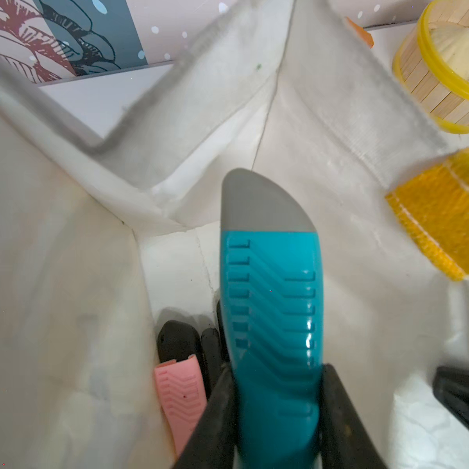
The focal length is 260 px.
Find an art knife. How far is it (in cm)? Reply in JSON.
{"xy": [273, 309], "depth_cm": 7.8}
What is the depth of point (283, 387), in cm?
7.5
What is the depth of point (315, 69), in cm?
8.4
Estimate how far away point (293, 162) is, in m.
0.123
